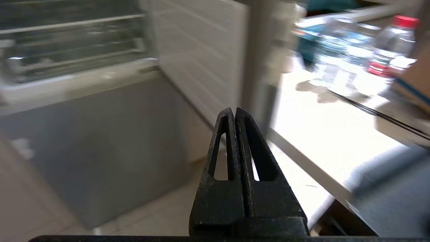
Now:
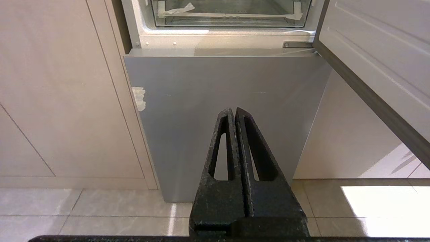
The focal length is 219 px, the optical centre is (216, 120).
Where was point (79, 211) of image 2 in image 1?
out of view
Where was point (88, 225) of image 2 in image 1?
out of view
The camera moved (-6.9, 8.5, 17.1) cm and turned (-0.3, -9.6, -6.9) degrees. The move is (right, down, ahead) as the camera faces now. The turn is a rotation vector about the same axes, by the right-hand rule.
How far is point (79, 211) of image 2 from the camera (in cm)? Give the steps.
Match in image 1: out of view, so can't triangulate
Estimated depth ≈ 105.7 cm
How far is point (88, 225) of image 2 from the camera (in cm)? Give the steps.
Match in image 1: out of view, so can't triangulate
Estimated depth ≈ 100.9 cm
